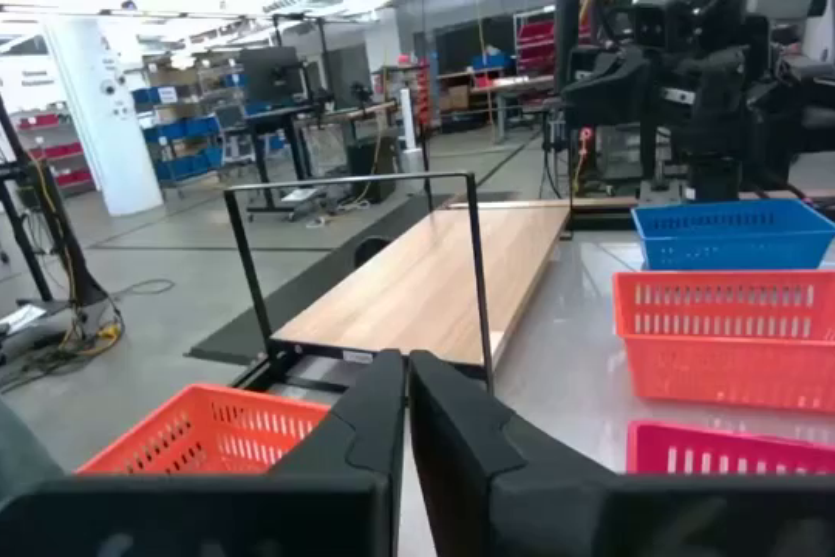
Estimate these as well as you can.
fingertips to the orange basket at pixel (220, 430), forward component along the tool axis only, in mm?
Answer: About 207mm
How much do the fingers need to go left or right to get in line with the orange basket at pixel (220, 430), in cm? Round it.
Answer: Left 11cm
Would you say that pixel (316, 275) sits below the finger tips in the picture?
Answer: No
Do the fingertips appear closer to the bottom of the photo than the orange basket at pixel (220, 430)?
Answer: No
